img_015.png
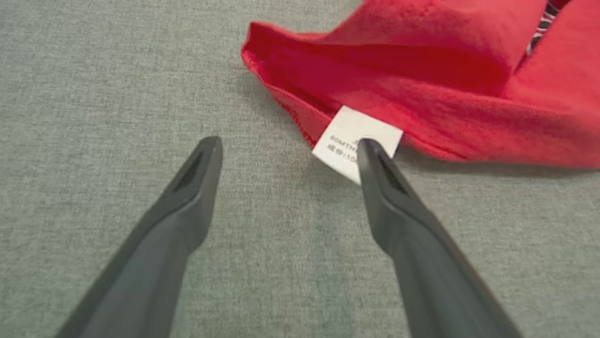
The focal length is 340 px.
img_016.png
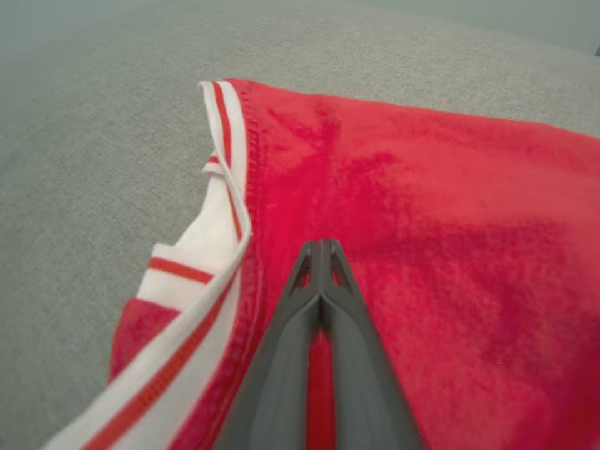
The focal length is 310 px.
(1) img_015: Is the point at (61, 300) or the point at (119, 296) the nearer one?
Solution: point at (119, 296)
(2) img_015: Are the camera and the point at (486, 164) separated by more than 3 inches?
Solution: Yes
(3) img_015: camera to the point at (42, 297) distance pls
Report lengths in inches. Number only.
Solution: 4.1
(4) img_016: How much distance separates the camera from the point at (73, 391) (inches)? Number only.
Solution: 4.7
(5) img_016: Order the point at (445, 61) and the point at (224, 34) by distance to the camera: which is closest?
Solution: point at (445, 61)
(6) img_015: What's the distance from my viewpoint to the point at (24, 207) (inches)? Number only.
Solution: 4.4
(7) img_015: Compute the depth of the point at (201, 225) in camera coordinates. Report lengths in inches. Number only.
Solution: 3.3
